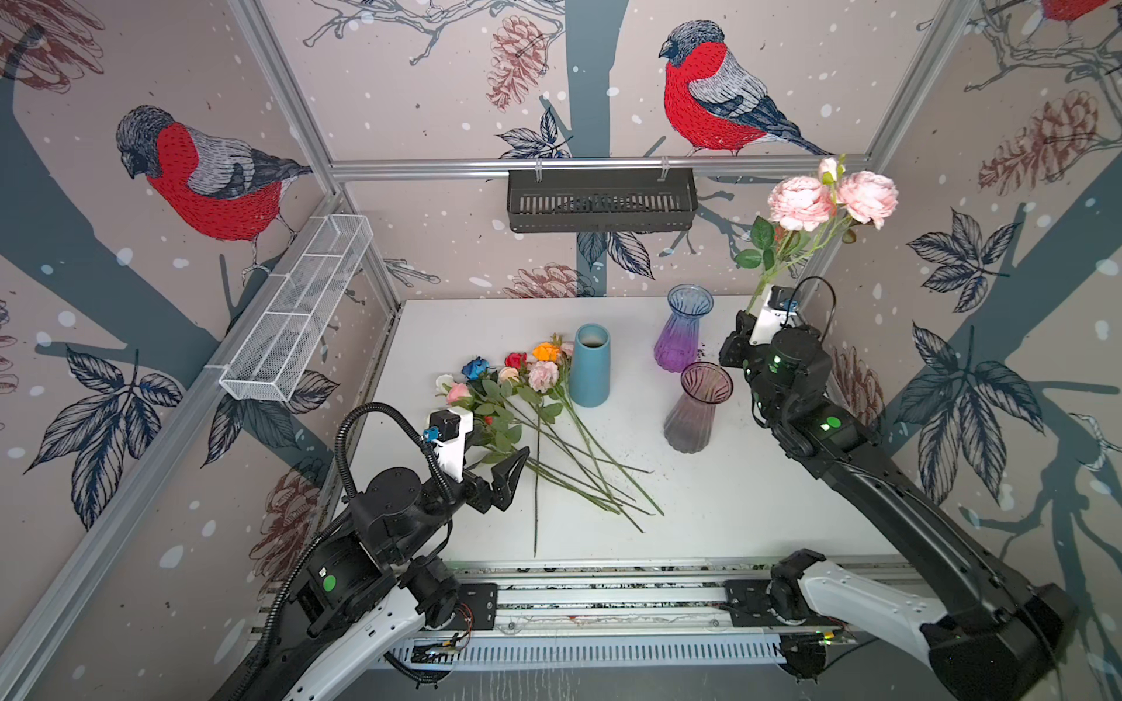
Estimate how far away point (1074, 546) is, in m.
0.570
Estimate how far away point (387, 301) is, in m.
1.251
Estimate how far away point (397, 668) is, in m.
0.685
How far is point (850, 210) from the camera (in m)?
0.520
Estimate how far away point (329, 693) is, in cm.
54.5
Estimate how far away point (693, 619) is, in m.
0.733
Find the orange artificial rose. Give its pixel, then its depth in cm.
(548, 351), 107.1 cm
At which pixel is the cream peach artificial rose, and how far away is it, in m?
(506, 372), 1.036 m
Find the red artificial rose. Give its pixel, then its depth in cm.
(513, 360), 106.9 cm
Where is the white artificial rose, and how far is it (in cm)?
(443, 382), 99.3 cm
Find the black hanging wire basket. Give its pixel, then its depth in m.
(650, 200), 1.104 m
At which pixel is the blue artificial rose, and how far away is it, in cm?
(475, 368), 102.5 cm
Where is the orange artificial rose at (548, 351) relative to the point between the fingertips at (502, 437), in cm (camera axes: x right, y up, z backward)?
4.4, 11.7, -42.3
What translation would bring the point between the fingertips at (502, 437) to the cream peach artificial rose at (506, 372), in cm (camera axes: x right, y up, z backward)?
-5.5, 6.6, -38.8
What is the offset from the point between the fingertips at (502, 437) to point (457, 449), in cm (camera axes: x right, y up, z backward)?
-4.0, 1.0, 10.4
